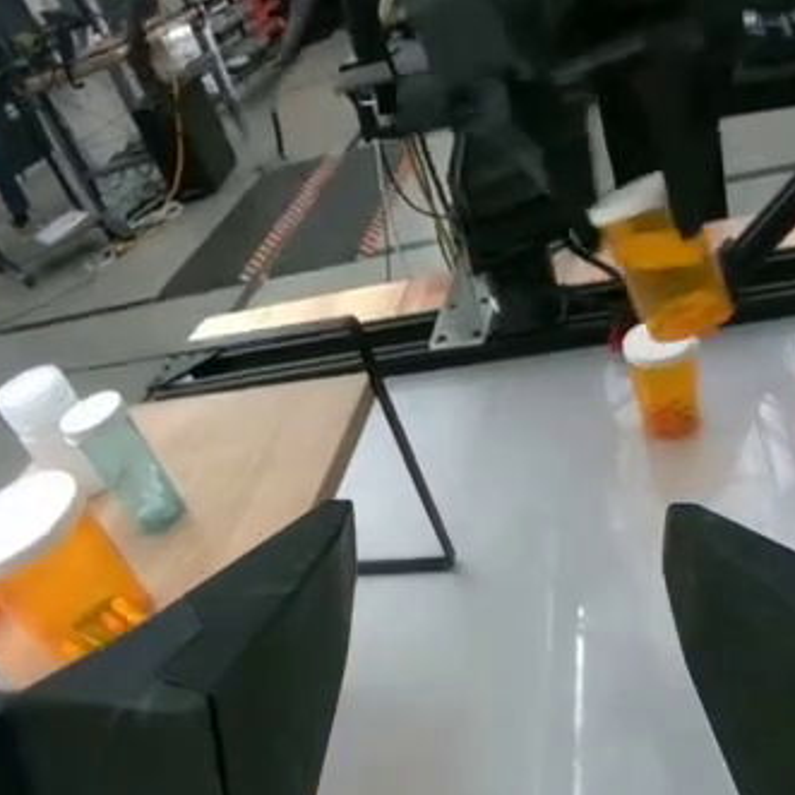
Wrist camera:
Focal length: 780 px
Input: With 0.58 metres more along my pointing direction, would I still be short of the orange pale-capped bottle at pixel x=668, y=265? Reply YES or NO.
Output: NO.
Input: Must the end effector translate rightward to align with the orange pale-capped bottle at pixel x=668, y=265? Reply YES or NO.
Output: YES.
